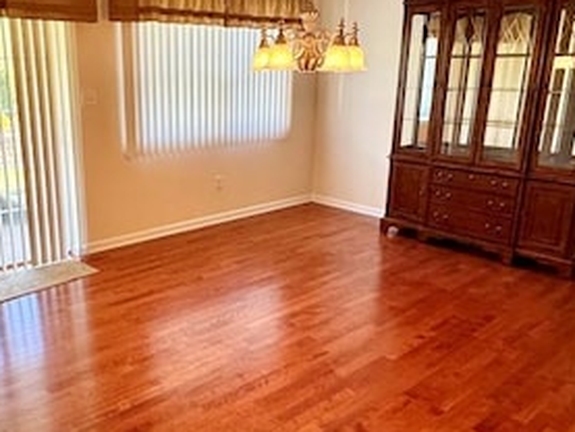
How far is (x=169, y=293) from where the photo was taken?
362 cm

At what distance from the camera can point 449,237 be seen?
4.78 m

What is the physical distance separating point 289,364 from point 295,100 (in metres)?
3.56

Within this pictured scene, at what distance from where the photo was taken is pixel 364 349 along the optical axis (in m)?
3.06

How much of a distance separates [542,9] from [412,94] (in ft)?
3.78

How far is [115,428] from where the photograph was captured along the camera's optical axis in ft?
7.39

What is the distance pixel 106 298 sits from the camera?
3495mm

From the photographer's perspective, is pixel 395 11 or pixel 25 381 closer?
pixel 25 381

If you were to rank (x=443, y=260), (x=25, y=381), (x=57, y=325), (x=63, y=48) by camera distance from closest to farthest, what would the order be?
(x=25, y=381)
(x=57, y=325)
(x=63, y=48)
(x=443, y=260)

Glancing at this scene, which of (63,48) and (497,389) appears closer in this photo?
(497,389)

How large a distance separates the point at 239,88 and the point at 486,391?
348 centimetres

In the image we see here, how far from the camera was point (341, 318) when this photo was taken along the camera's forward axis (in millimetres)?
3418

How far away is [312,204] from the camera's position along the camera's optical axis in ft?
20.3

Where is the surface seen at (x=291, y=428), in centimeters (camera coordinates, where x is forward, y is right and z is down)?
(236, 0, 92)

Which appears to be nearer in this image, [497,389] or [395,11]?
[497,389]

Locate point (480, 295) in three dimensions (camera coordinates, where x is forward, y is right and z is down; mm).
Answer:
(3868, 1235, 534)

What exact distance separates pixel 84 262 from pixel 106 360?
1.53m

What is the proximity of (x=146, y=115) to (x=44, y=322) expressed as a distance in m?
2.02

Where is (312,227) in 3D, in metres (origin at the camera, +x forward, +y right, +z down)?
(5.31, 0.19, 0.11)

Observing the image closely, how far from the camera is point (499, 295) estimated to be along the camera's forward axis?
3890mm

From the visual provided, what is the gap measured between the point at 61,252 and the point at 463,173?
326 centimetres

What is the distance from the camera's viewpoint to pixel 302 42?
2.96 m

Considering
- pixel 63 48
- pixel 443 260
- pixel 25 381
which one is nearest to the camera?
pixel 25 381
